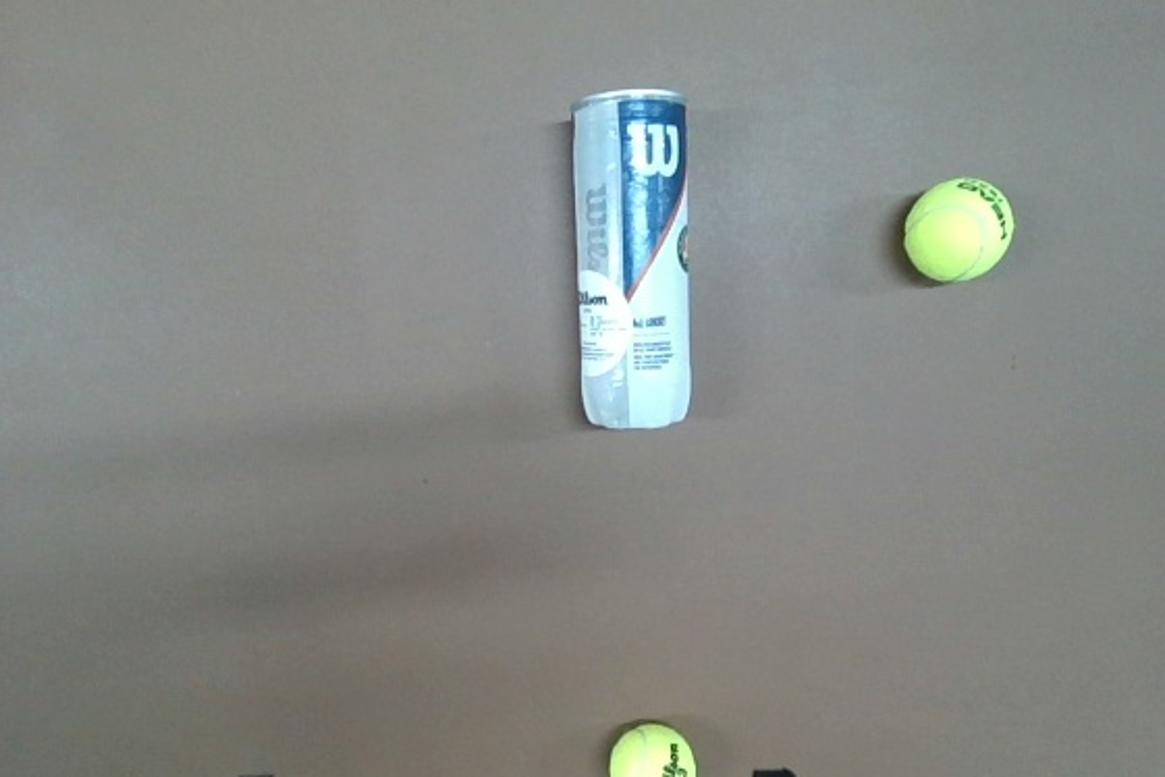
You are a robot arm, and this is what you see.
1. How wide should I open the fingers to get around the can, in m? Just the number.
0.070
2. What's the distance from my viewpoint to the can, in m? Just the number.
0.501
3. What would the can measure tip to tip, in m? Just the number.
0.207
